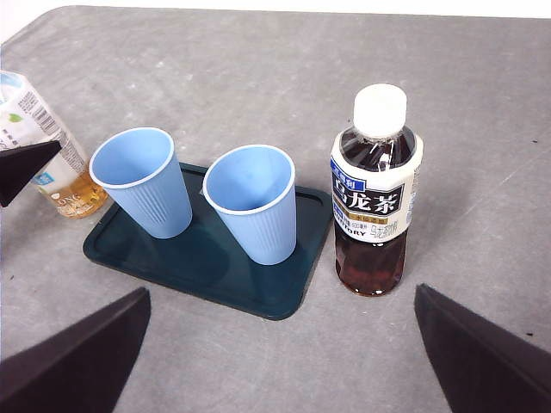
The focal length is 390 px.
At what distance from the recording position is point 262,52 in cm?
65.9

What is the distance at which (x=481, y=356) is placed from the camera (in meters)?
0.087

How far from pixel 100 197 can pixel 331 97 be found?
1.121 ft

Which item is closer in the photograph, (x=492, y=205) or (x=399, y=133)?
(x=399, y=133)

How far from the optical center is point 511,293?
0.356 m

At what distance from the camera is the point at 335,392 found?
327 millimetres

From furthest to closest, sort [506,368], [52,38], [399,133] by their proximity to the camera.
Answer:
[52,38]
[399,133]
[506,368]

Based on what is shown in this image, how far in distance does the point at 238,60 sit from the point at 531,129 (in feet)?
1.459

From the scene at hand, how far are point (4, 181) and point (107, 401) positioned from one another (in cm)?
35.0

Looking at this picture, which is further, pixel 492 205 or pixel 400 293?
pixel 492 205

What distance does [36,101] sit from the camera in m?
0.389

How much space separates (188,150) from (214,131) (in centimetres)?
4.8

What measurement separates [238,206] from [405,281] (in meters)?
0.180

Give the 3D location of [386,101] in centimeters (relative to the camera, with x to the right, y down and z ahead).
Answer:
(6.0, -6.1, 22.7)

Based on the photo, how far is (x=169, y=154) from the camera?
1.242 ft

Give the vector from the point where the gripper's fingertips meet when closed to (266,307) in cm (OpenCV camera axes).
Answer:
(-1.6, 6.9, 25.2)

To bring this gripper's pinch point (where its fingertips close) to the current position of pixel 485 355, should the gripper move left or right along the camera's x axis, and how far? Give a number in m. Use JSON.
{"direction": "right", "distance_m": 0.044}

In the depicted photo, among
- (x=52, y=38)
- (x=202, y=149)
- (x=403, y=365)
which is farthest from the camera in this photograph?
(x=52, y=38)

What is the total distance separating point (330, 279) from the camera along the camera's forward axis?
15.38 inches

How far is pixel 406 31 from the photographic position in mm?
637

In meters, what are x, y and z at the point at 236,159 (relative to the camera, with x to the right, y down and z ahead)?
(-0.044, -0.043, 0.367)

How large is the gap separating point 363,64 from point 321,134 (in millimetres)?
165

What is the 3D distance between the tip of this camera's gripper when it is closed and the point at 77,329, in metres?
0.058

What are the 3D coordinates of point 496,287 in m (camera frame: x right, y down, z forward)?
(0.198, 0.077, 0.362)

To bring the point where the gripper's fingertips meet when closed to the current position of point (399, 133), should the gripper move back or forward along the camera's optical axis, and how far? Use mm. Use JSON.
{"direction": "forward", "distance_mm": 117}

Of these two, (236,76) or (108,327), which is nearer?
(108,327)

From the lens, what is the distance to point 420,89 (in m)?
0.545
